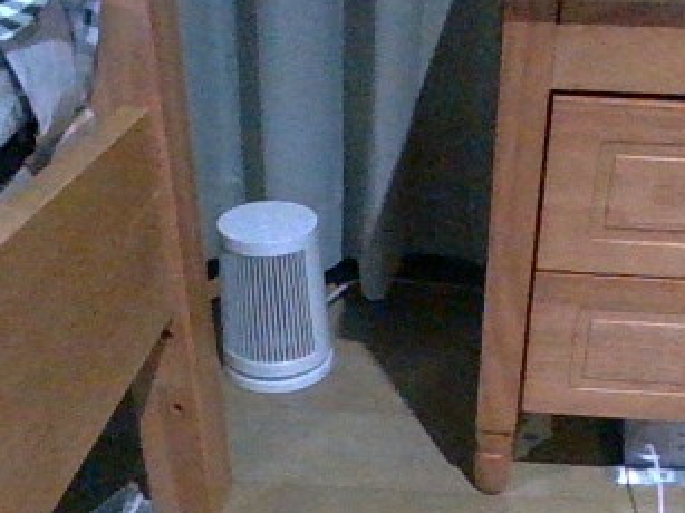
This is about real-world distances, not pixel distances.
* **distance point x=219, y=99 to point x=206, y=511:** 501 millimeters
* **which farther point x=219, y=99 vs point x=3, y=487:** Point x=219, y=99
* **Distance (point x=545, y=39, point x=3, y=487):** 459 millimeters
